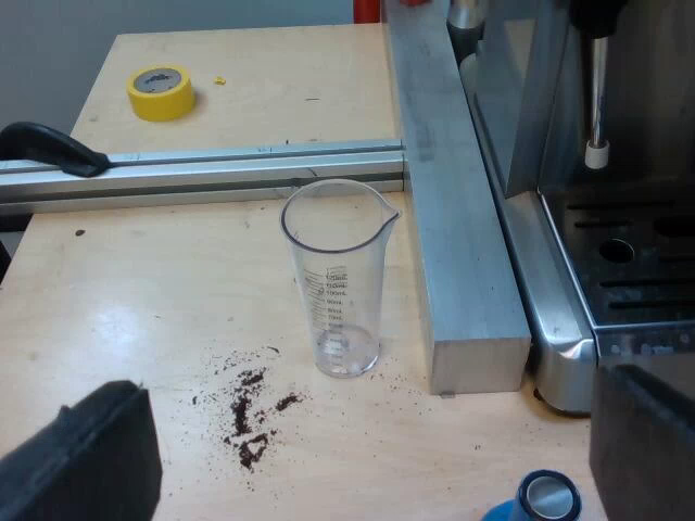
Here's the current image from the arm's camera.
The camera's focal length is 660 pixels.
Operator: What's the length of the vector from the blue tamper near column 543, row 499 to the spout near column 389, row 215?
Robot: roughly 14.7 centimeters
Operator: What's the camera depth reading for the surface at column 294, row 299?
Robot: Close to 43.5 centimeters.
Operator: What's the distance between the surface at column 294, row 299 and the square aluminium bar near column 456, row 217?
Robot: About 11.8 centimeters, straight-line.
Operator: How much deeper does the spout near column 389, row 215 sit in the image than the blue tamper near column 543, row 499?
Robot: The gap is 6.3 centimeters.
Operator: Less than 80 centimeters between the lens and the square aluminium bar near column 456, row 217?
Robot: Yes
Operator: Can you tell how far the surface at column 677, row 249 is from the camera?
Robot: Depth: 37.4 centimeters.
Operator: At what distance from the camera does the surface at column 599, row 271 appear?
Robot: 36.6 centimeters, roughly.
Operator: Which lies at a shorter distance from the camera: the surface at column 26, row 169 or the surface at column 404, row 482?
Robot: The surface at column 404, row 482 is nearer.
